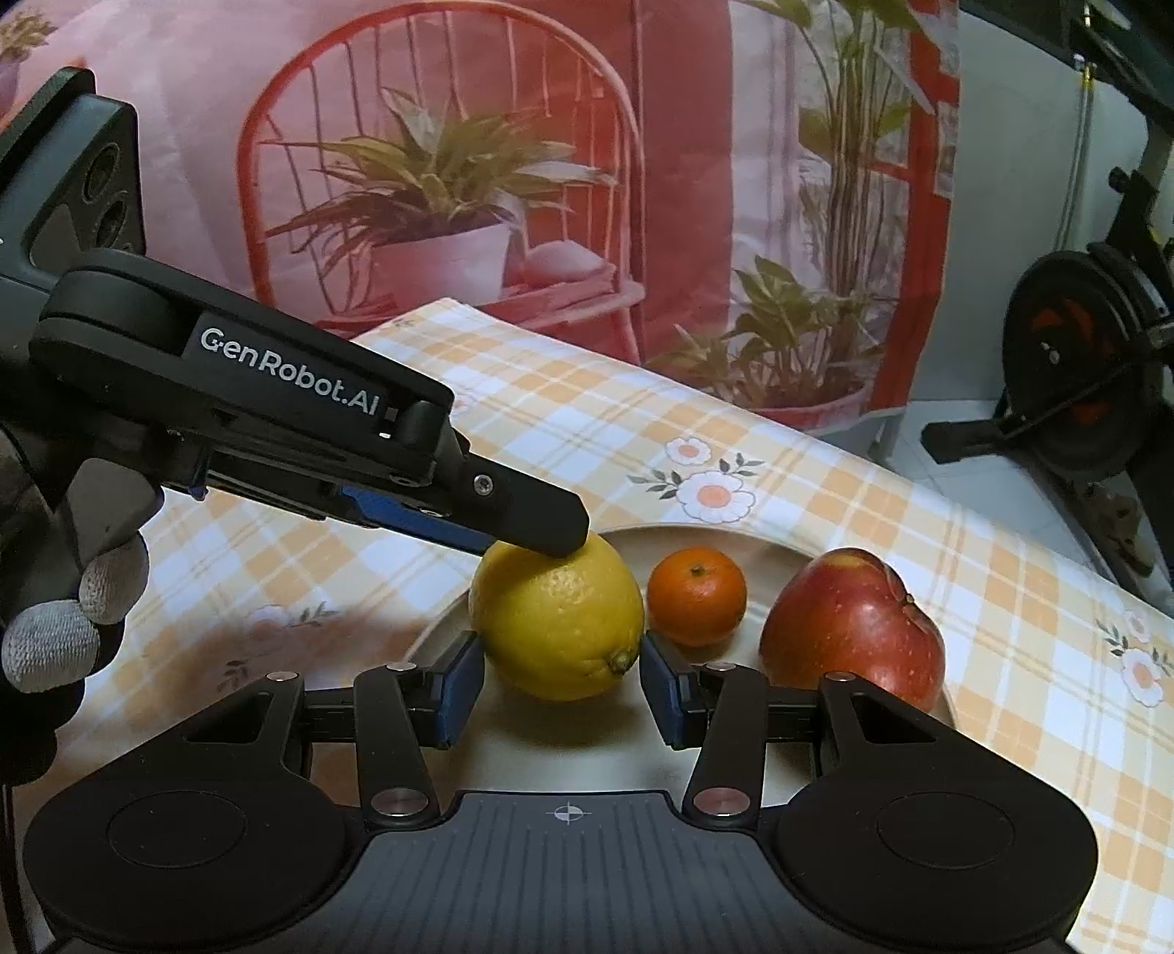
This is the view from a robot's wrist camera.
If you number the objects in this photo along a horizontal line so that the apple gets a smaller number than the lemon, do you start counting from the right or left?
right
To carry the lemon over to the apple, should the arm head toward the right side of the frame?
yes
